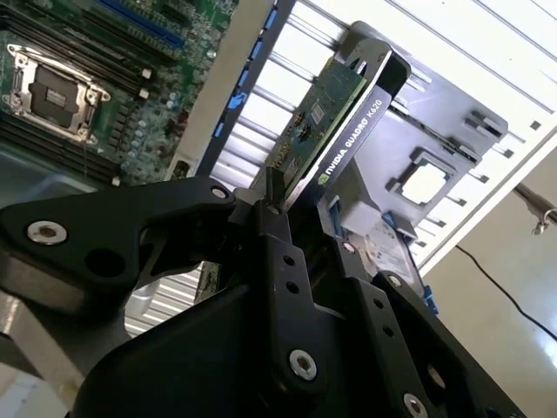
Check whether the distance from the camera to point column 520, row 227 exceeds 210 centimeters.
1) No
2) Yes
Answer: 1) No
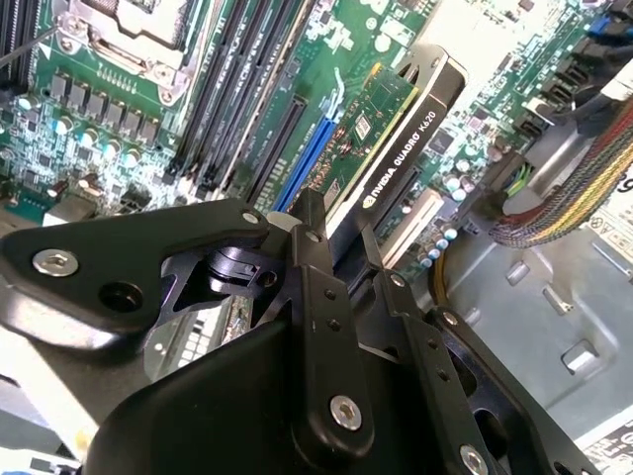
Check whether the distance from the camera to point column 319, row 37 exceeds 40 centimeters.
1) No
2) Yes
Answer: 1) No
